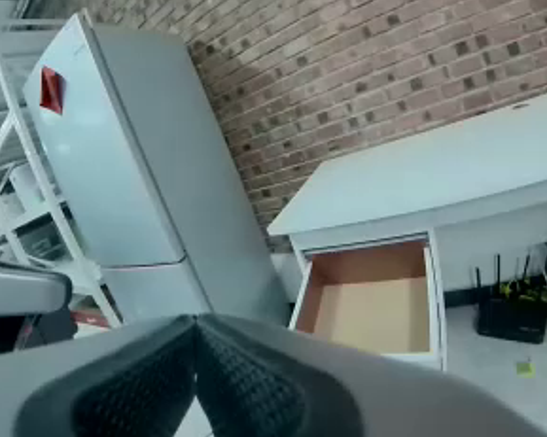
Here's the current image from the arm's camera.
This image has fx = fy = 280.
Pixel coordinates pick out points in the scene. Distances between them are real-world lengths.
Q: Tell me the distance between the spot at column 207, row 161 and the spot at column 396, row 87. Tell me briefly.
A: roughly 76.4 cm
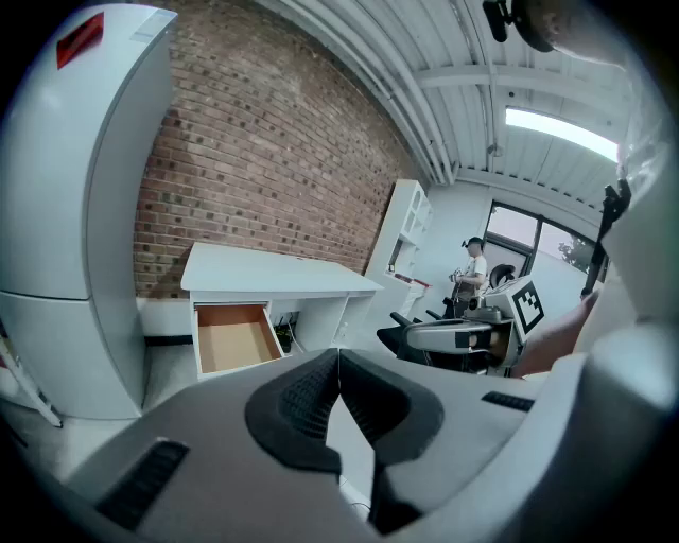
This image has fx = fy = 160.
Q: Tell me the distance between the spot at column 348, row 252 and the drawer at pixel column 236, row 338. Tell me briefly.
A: roughly 140.4 cm
